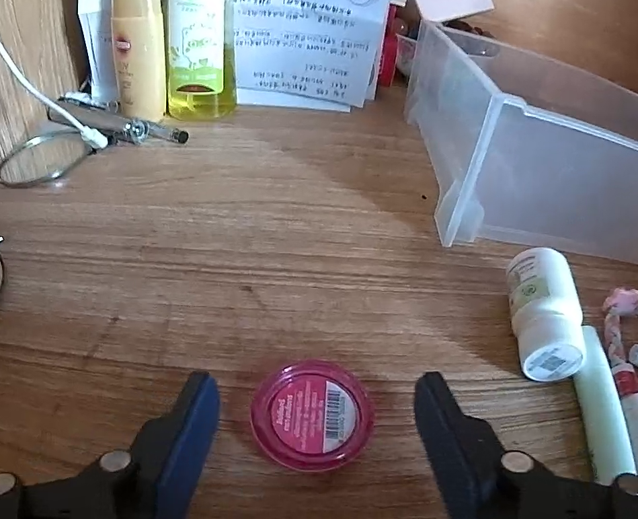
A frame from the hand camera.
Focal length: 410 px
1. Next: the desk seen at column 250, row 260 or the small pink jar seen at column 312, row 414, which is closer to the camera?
small pink jar
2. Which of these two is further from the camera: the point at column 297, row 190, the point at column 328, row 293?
point at column 297, row 190
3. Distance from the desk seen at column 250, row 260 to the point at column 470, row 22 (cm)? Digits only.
36.3
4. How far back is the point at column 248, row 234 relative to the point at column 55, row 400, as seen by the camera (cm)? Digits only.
6.9
